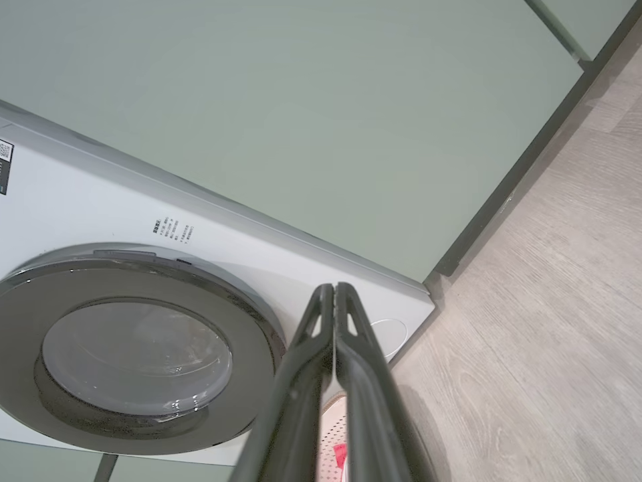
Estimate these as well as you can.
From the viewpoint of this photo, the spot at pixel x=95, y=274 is 0.453 metres away.
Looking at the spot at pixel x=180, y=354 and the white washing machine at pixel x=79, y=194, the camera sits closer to the white washing machine at pixel x=79, y=194.
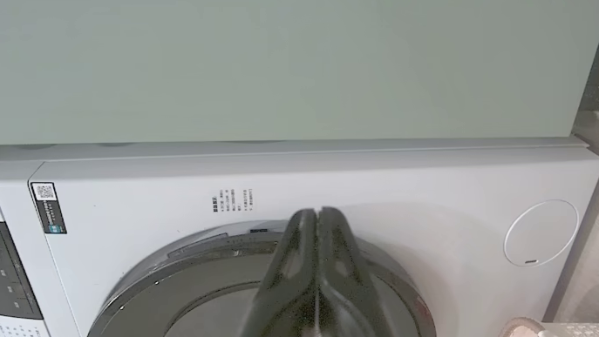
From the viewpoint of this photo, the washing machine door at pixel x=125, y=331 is 0.544 metres away.
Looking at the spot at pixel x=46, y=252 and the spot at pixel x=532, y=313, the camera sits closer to the spot at pixel x=46, y=252.
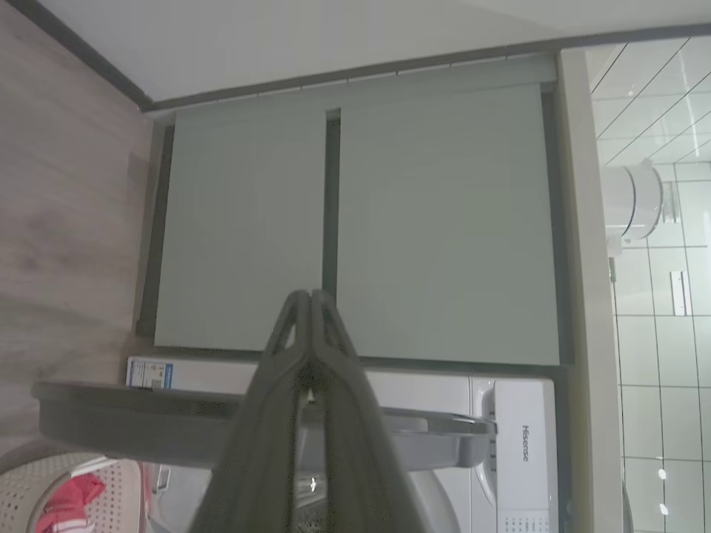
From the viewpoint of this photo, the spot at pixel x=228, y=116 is 0.729 metres away.
